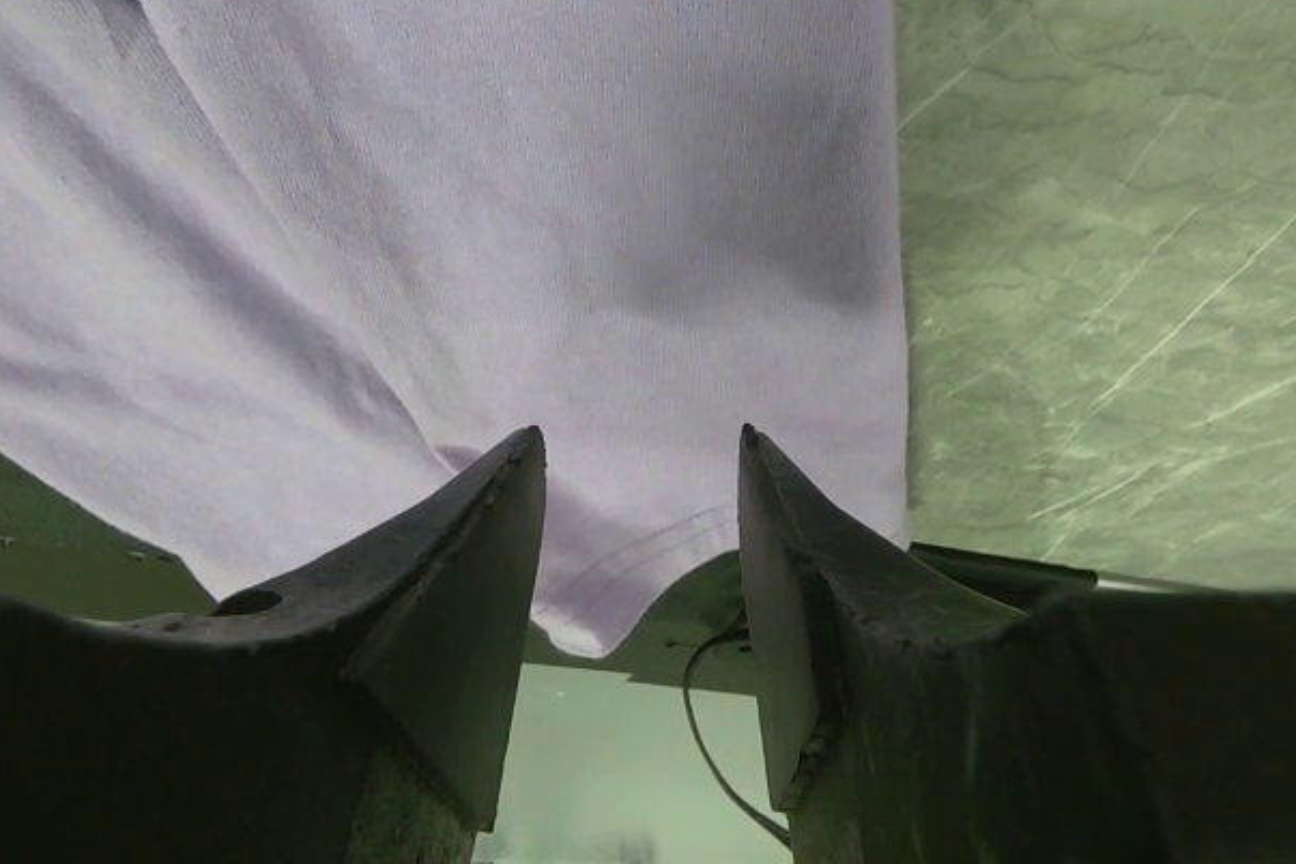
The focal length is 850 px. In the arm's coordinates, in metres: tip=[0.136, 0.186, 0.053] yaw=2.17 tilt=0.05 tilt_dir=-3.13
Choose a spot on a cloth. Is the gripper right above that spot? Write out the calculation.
Cloth: pixel (390, 149)
Spot straight below the gripper: (639, 276)
Error right in the picture: about -0.043 m
Error up in the picture: about 0.036 m
Picture right, in the arm's axes = (cos(yaw), sin(yaw)) = (cos(2.17), sin(2.17)) = (-0.564, 0.826)
Picture up, in the arm's axes = (-sin(yaw), cos(yaw)) = (-0.826, -0.564)
Move = error right * picture right + error up * picture up = -0.043 * (-0.564, 0.826) + 0.036 * (-0.826, -0.564) = (-0.005, -0.056) m
New position = tip + move = (0.136, 0.186) + (-0.005, -0.056) = (0.131, 0.130) m
Length of the move = sqrt((-0.005)^2 + (-0.056)^2) = 0.056 m
Lined up (within 0.02 m)? 0.056 >= 0.02, so no
